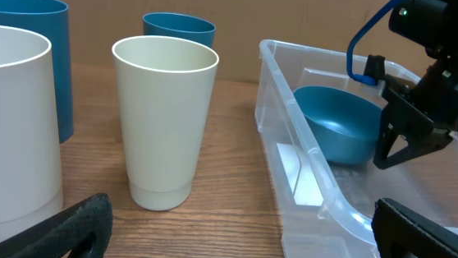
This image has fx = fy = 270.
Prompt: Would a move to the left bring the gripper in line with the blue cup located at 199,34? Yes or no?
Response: yes

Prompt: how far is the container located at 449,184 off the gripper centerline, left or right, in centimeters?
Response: 27.9 cm to the right

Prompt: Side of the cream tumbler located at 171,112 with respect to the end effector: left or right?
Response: left

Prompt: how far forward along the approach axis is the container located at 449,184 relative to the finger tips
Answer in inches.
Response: approximately 8.3 in

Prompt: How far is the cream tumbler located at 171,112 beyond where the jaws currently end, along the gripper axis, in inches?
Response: approximately 4.9 in

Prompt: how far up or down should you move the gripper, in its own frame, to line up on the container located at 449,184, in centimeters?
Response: 17.3 cm down

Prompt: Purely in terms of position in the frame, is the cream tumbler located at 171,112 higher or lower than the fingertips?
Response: higher

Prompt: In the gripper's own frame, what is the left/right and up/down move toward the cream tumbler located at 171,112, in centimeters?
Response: 5.9 cm to the left, 2.3 cm down

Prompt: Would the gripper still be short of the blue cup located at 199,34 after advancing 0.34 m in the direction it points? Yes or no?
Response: no

